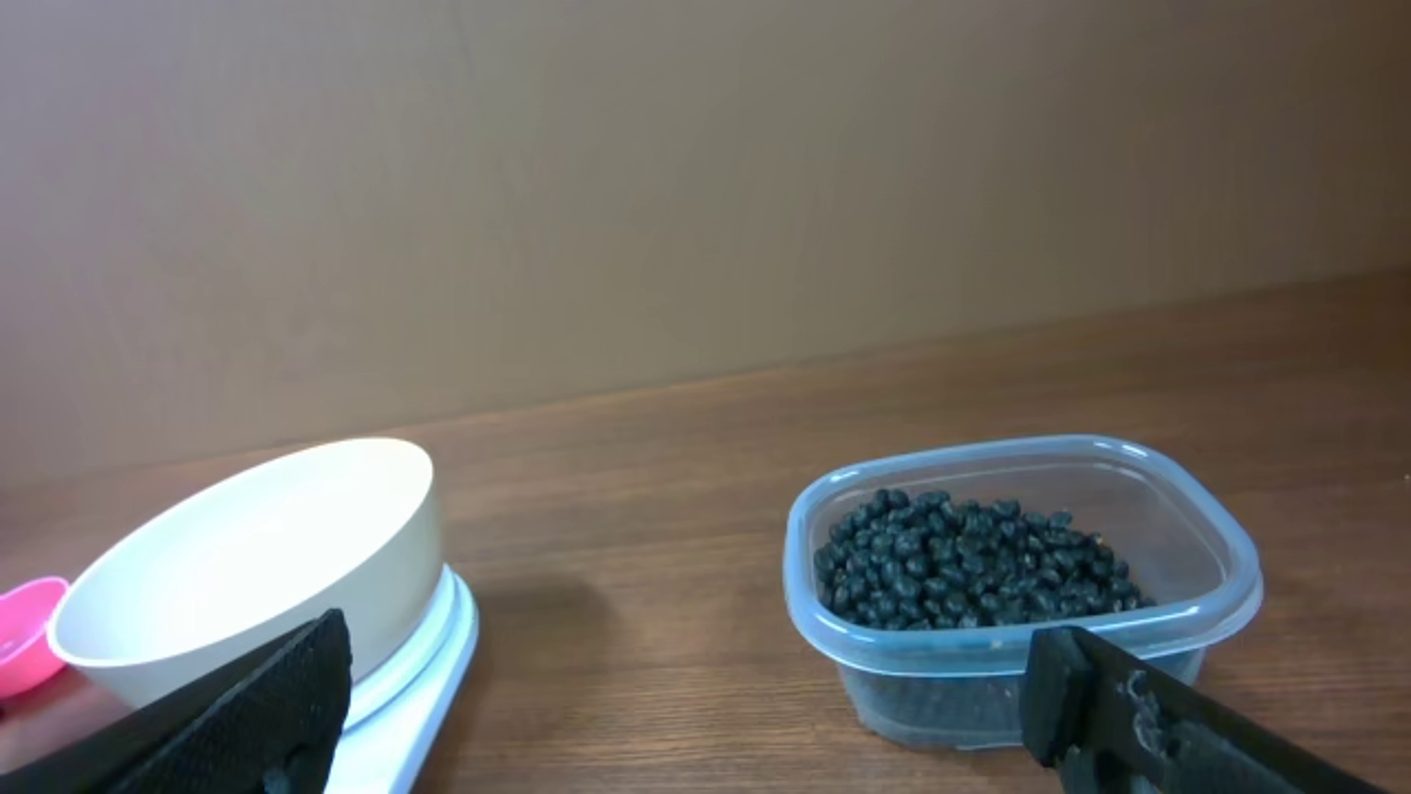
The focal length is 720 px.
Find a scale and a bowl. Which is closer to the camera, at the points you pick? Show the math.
Scale: pixel (404, 695), depth ≈ 32.4 cm
Bowl: pixel (305, 539), depth ≈ 40.4 cm
Comparison: 32.4 < 40.4
Closer: scale
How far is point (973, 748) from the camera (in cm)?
27.0
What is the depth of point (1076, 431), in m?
0.444
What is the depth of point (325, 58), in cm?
55.4
